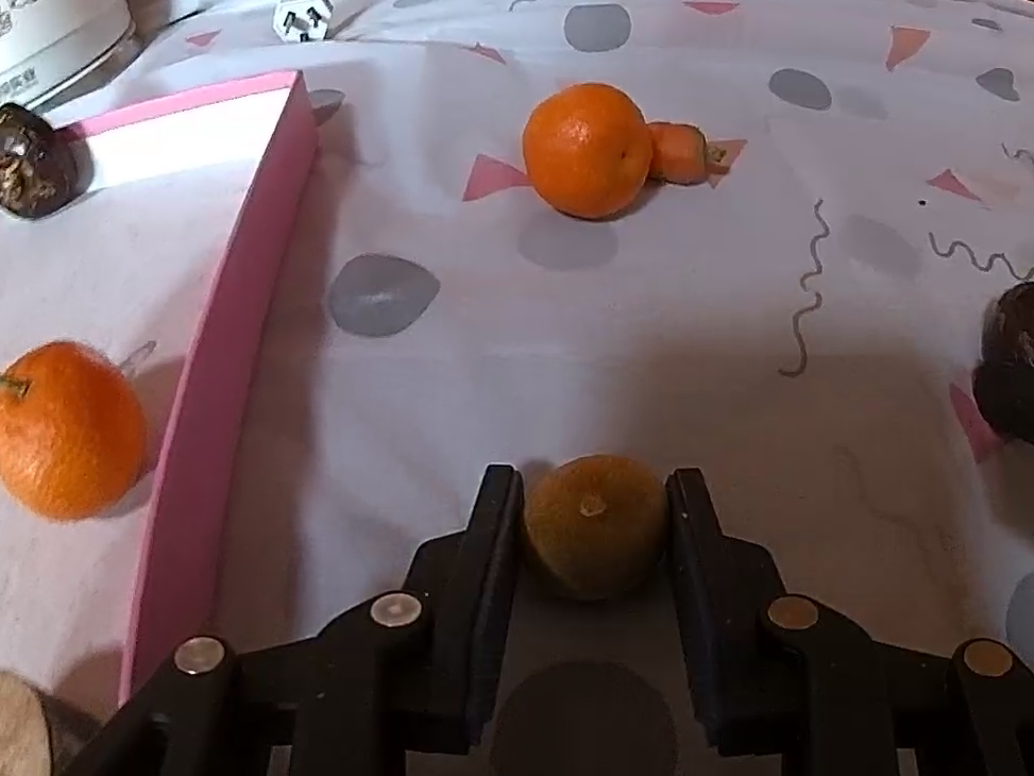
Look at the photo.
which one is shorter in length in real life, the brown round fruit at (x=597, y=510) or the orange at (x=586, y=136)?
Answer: The brown round fruit.
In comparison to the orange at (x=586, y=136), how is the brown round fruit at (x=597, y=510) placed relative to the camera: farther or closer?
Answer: Closer.
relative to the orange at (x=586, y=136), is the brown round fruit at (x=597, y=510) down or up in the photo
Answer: Down.
